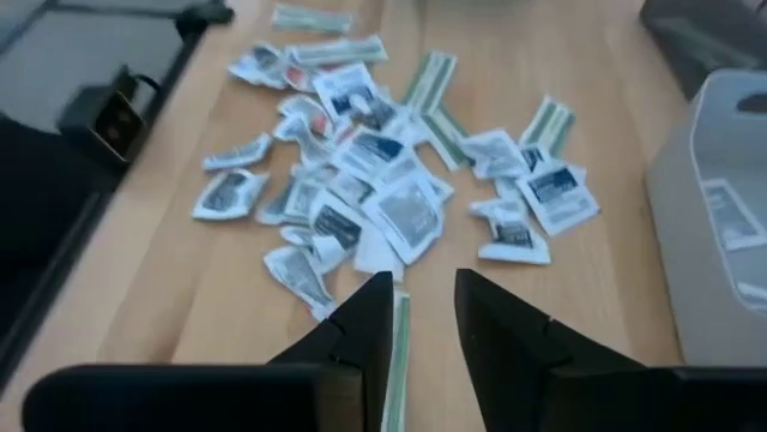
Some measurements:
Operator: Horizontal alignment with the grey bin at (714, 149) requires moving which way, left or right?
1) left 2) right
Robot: 2) right
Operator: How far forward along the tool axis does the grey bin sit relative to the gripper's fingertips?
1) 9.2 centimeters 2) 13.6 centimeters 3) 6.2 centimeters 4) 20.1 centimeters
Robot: 4) 20.1 centimeters
